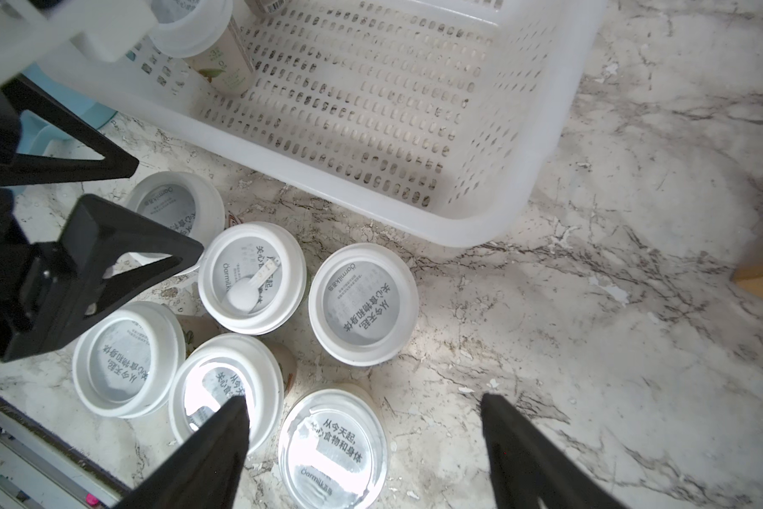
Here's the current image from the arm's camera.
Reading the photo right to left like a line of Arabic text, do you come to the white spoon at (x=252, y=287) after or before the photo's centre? after
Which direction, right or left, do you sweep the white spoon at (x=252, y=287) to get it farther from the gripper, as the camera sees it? left
